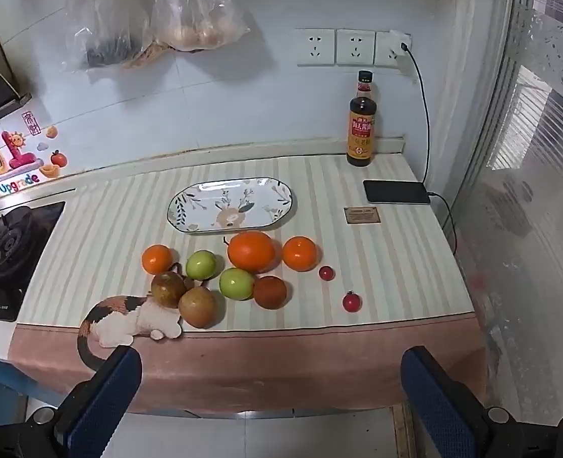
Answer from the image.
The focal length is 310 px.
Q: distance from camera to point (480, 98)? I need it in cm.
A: 51.1 centimeters
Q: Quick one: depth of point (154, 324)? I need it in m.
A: 0.506 meters
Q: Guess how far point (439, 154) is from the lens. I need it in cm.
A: 65.6 centimeters
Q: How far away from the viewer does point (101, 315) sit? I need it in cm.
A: 52.0 centimeters
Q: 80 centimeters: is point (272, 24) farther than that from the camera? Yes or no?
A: No
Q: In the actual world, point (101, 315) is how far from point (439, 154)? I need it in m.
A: 0.813 meters
